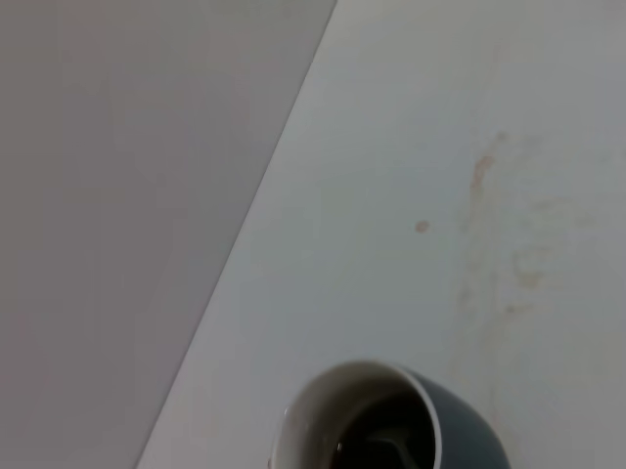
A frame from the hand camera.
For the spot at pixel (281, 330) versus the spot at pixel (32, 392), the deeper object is the spot at pixel (281, 330).
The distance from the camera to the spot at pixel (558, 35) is 45.2 centimeters.
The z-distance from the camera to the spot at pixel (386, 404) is 33.5 centimeters.
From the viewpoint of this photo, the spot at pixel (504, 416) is 32.4 centimeters away.
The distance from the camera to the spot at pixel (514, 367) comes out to 33.5 centimeters.
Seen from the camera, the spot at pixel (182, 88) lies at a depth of 48.0 centimeters.
